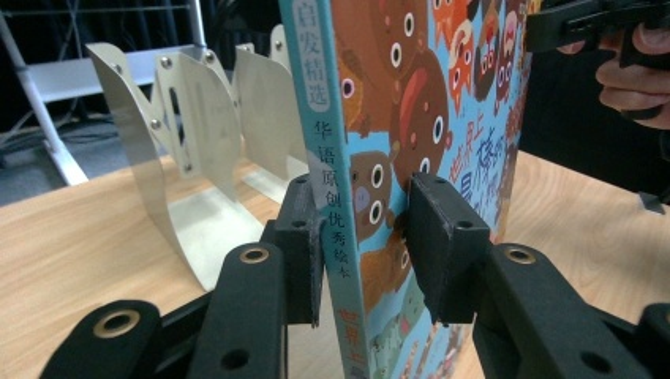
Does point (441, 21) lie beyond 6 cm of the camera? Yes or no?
Yes
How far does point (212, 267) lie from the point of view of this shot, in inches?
12.1 in
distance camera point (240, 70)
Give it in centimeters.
36.3 cm
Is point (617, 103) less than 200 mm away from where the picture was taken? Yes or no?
No
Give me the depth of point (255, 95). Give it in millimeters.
366 mm
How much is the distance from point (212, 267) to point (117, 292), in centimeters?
7.6 cm
